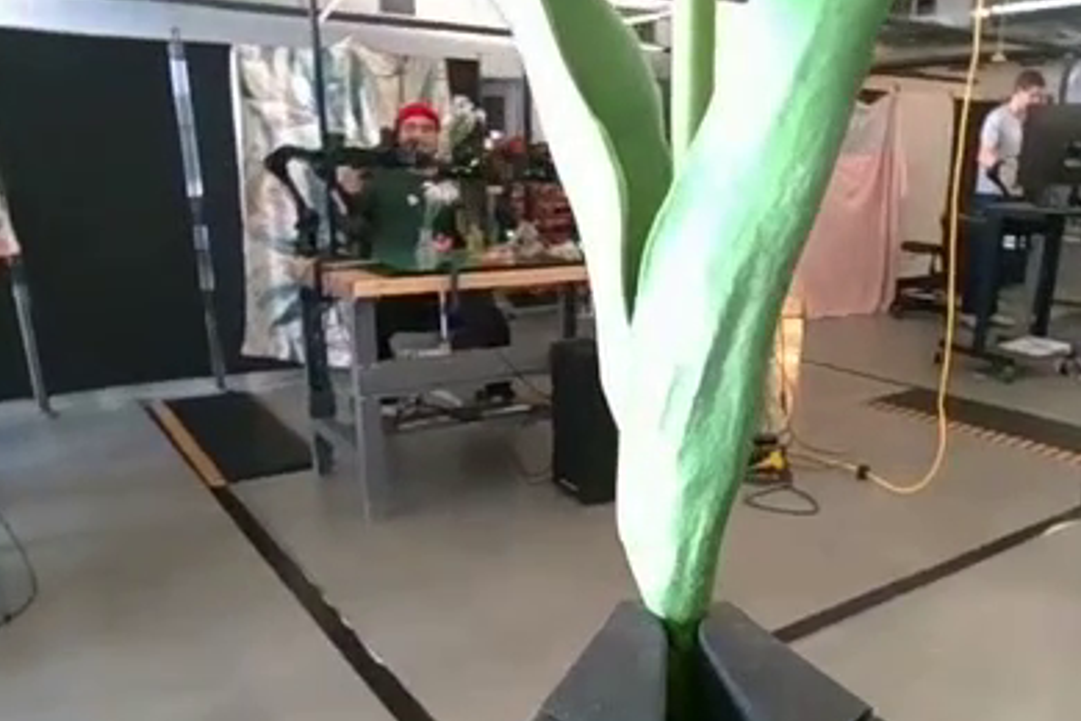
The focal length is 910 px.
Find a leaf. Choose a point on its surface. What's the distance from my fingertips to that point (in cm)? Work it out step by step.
Where the fingertips would meet: at (696, 641), depth ~ 10.9 cm
Leaf: at (749, 184), depth ~ 9.0 cm
Forward = object depth - fingertip depth = 9.0 - 10.9 = -1.9 cm
Right of the fingertips ~ 0.4 cm
Down from the fingertips ~ -4.9 cm
Distance = sqrt(forward**2 + right**2 + down**2) = sqrt((-1.9)**2 + 0.4**2 + (-4.9)**2) = 5.3 cm
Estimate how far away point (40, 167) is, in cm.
428.9
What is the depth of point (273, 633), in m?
2.483
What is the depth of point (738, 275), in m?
0.092
